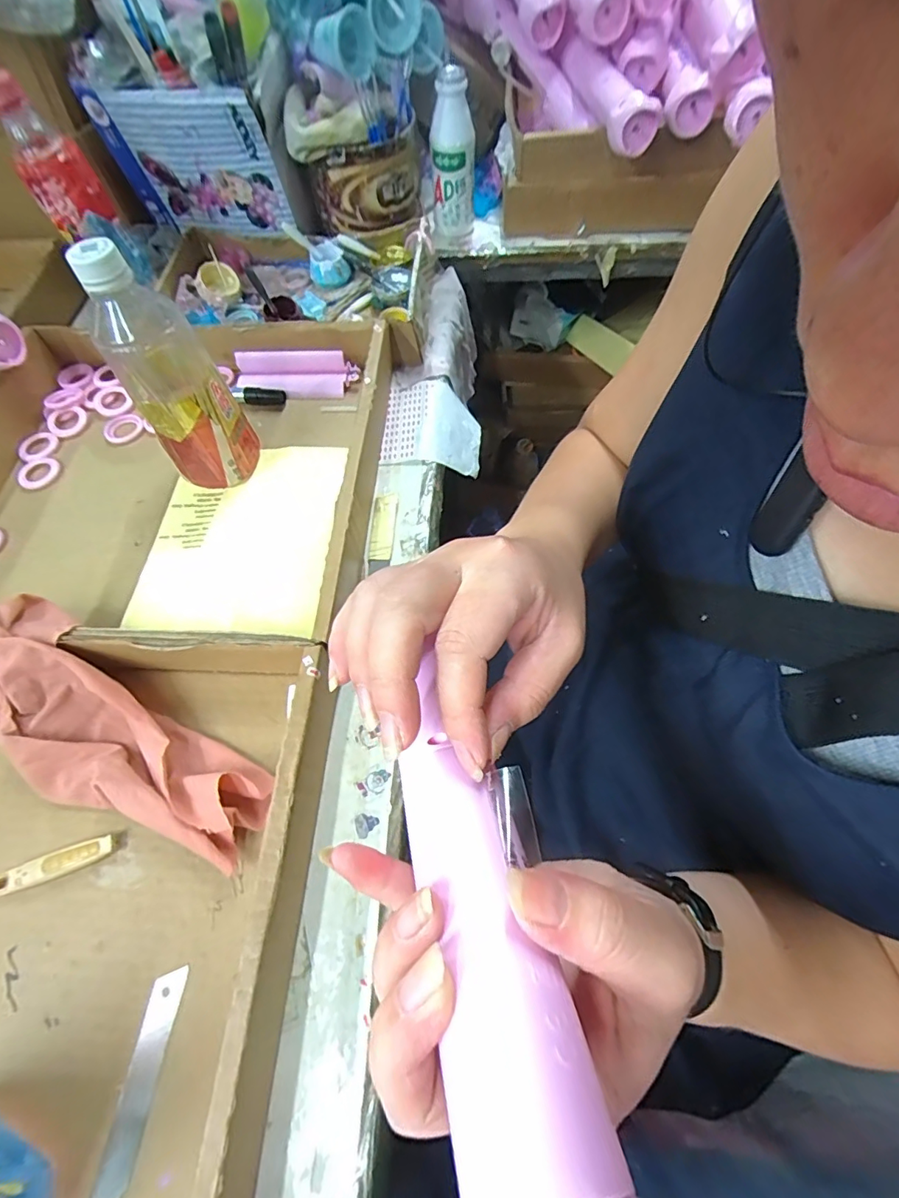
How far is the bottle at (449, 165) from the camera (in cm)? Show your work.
Opposite edges: (453, 63), (452, 244)
Physical span ≈ 21.4 cm
Span in pixels = √((453 - 452)² + (244 - 63)²) = 181 px
Focal length ≈ 500 px
Distance = focal length · physical span / span in pixels = 500 · 21.4 / 181 = 59.1 cm
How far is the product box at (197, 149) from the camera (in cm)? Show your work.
Opposite edges: (75, 85), (294, 223)
Physical span ≈ 28.2 cm
Span in pixels = √((294 - 75)² + (223 - 85)²) = 259 px
Distance = focal length · physical span / span in pixels = 500 · 28.2 / 259 = 54.4 cm
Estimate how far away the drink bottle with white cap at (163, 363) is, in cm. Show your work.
Opposite edges: (81, 240), (241, 483)
Physical span ≈ 22.9 cm
Span in pixels = √((241 - 81)² + (483 - 240)²) = 291 px
Distance = focal length · physical span / span in pixels = 500 · 22.9 / 291 = 39.3 cm
